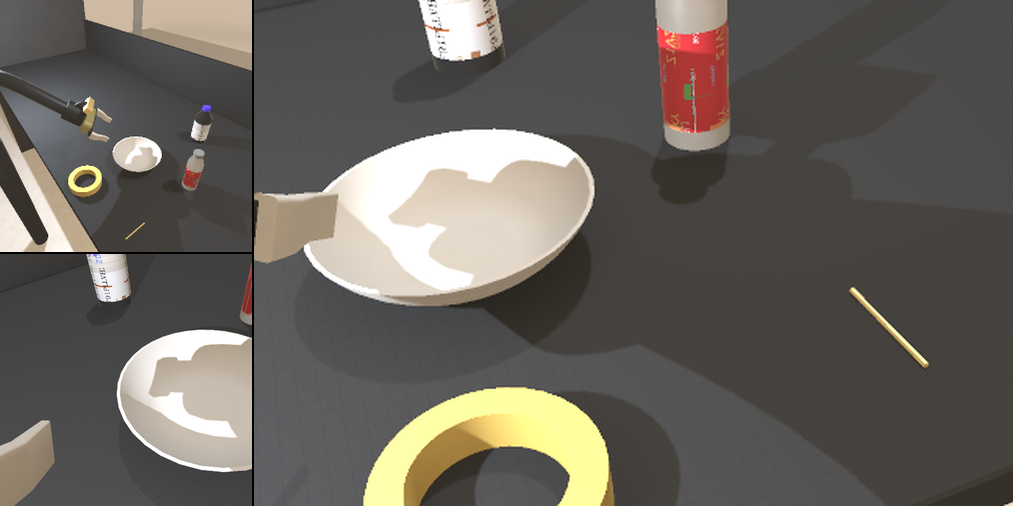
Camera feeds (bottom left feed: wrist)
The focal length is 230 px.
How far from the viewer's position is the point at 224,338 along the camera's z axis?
26.8 centimetres

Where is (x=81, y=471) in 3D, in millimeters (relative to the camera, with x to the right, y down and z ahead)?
(-41, 86, 217)

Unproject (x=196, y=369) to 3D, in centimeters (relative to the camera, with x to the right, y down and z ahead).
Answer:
(8.9, -1.3, 27.7)

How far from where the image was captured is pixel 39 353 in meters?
0.365

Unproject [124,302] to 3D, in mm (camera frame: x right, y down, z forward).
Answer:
(-2, -144, 427)

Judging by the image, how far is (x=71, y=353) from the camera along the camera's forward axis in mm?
353

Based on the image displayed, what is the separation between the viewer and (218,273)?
18.93 inches

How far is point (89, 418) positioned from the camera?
260 mm

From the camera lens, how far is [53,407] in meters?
0.280

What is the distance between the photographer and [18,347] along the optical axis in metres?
0.385

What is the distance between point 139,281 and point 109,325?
180 mm

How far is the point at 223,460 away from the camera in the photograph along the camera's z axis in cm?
17.9

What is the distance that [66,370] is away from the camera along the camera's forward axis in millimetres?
326
